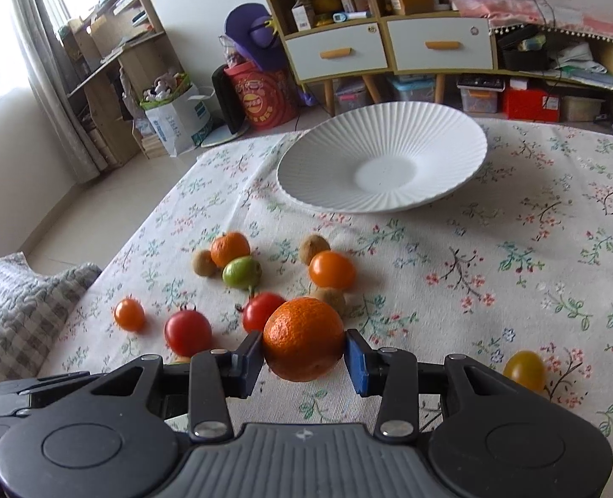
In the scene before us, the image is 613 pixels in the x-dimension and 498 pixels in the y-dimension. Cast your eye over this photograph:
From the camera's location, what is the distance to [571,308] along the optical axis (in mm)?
162

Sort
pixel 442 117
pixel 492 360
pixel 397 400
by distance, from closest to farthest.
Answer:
pixel 397 400
pixel 492 360
pixel 442 117

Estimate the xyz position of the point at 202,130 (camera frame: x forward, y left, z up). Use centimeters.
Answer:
(155.4, 55.9, 64.5)

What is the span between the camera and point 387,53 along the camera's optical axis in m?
0.95

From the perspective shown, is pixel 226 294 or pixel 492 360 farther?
pixel 226 294

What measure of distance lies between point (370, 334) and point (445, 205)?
0.14 metres

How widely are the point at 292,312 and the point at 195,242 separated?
25.3 cm

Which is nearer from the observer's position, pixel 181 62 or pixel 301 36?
pixel 301 36

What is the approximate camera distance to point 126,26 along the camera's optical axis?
4.594ft

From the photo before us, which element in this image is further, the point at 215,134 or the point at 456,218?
the point at 215,134

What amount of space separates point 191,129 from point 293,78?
1.944 ft

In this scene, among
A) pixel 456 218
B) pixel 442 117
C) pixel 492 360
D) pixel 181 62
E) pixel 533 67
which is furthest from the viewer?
pixel 181 62

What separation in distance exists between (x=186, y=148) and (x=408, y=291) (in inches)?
64.66

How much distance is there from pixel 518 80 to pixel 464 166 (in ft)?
3.37

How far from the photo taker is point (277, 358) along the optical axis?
124 millimetres

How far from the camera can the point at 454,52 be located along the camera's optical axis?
853 millimetres

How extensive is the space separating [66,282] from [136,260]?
0.12 m

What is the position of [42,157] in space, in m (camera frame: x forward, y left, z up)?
(1.612, 1.899, 0.691)

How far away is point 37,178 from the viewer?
1604 mm

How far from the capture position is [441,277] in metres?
0.22

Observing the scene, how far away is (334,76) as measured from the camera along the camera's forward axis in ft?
3.59

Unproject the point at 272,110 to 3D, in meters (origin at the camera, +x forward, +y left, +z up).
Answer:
(1.342, 0.152, 0.633)

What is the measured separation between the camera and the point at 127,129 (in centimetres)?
187.6
